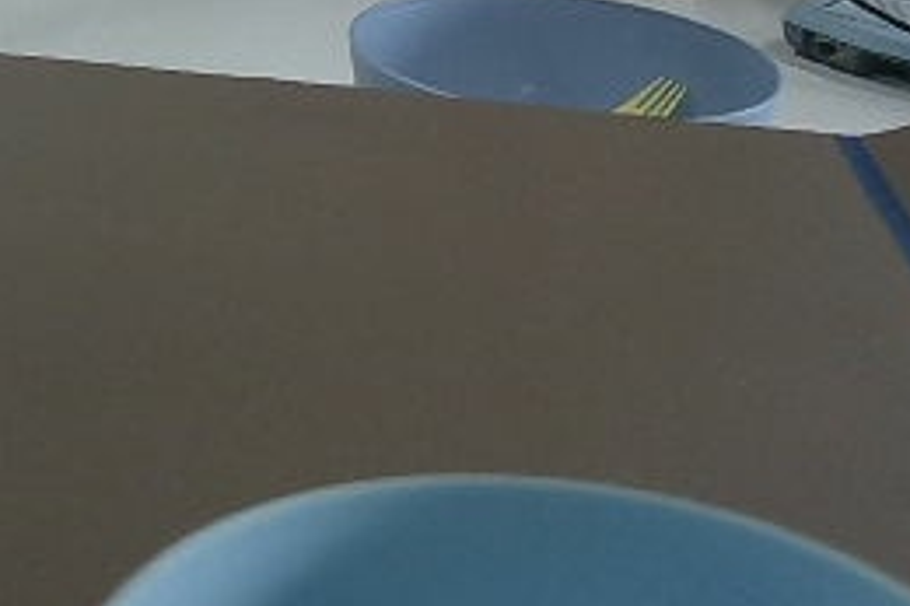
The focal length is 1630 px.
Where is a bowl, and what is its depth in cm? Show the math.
Pixel: (509, 47)
Edges: (351, 30), (779, 70)
Apparent size = √((779 − 351)² + (70 − 30)²) = 430 px
Real size ≈ 19.7 cm
Depth = focal length × real size ÷ apparent size = 1630 × 19.7 ÷ 430 = 74.7 cm
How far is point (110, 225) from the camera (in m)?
0.504
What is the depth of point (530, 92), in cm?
81.1
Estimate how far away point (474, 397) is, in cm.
42.2
